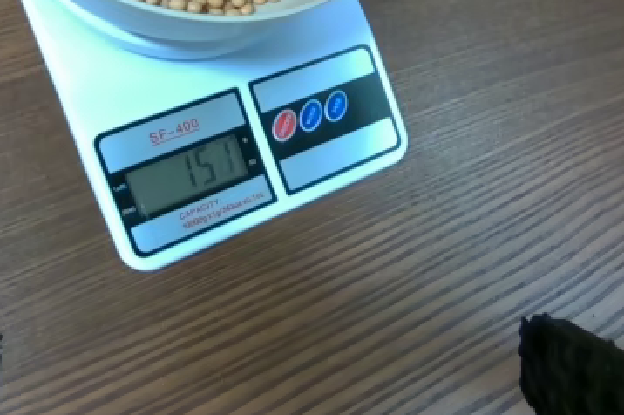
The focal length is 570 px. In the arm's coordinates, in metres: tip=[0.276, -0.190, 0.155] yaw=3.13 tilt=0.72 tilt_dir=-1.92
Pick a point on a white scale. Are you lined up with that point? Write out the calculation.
White scale: pixel (223, 138)
Going straight down, the gripper lands at: (165, 294)
Offset right in the image ~ 0.021 m
Offset up in the image ~ 0.069 m
Image right, in the arm's axes = (cos(yaw), sin(yaw)) = (cos(3.13), sin(3.13)) = (-1.000, 0.012)
Image up, in the arm's axes = (-sin(yaw), cos(yaw)) = (-0.012, -1.000)
Move = offset right * image right + offset up * image up = 0.021 * (-1.000, 0.012) + 0.069 * (-0.012, -1.000) = (-0.022, -0.069) m
Target = tip + move = (0.276, -0.190) + (-0.022, -0.069) = (0.254, -0.259) m
Length of the move = sqrt((-0.022)**2 + (-0.069)**2) = 0.072 m
Lined up (within 0.02 m)? 0.072 >= 0.02, so no
